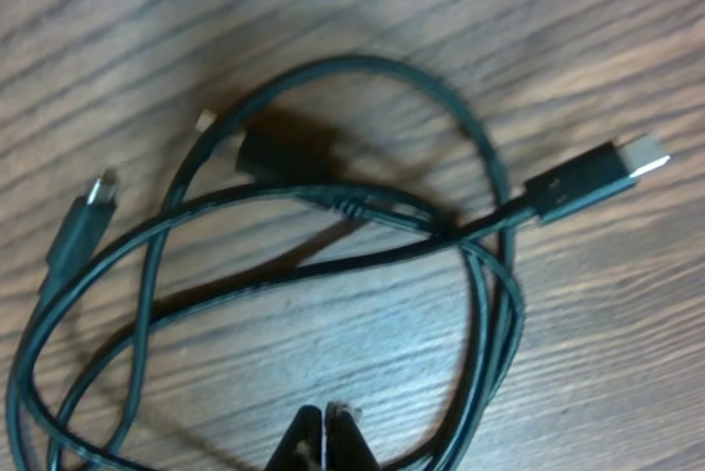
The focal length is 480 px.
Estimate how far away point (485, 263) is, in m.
0.149
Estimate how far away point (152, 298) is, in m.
0.150
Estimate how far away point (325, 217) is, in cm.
14.3
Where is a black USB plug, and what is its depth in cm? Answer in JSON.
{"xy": [596, 174], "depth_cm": 11.0}
